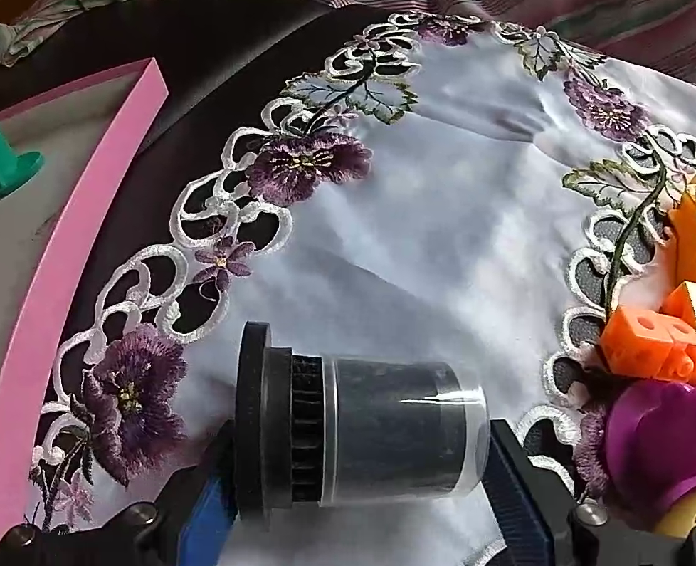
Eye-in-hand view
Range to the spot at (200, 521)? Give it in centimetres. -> 7.5 cm
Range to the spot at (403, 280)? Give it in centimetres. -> 17.1 cm
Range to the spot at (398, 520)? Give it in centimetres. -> 12.3 cm
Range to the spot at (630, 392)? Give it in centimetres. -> 13.8 cm
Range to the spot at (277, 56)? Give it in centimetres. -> 28.1 cm
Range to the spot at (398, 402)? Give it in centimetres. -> 10.1 cm
